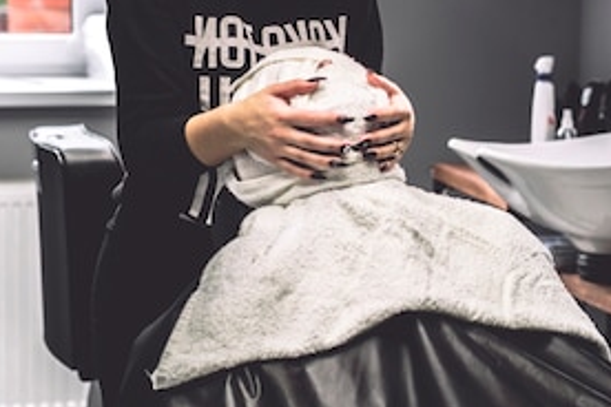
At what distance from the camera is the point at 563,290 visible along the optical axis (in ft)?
7.30

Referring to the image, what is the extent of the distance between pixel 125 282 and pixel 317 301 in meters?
0.54

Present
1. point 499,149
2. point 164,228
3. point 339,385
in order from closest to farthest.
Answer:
point 339,385 → point 164,228 → point 499,149

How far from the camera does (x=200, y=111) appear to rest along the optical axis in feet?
7.89

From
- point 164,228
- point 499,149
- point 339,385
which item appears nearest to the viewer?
point 339,385

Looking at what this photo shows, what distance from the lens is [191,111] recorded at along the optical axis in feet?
7.84

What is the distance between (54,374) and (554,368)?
234cm

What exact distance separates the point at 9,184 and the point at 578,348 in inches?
89.8

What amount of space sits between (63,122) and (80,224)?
0.85 meters

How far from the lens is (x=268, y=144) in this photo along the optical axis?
2215mm

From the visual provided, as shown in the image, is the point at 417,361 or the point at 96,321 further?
the point at 96,321

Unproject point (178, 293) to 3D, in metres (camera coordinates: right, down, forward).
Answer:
(-0.19, 0.13, 2.56)

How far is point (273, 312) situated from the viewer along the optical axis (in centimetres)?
214

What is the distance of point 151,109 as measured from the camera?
2.35m

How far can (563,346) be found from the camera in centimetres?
214

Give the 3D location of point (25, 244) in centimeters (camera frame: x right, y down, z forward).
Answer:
(-66, 10, 414)

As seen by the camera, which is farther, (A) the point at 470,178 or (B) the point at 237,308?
(A) the point at 470,178

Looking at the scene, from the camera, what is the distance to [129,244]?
2560 mm

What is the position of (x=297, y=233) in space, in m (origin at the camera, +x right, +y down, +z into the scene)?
(-0.01, 0.04, 2.20)

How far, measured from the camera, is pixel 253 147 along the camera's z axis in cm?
225

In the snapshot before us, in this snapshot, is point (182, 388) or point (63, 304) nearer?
point (182, 388)

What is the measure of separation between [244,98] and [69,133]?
1524mm

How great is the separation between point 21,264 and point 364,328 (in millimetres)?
2192
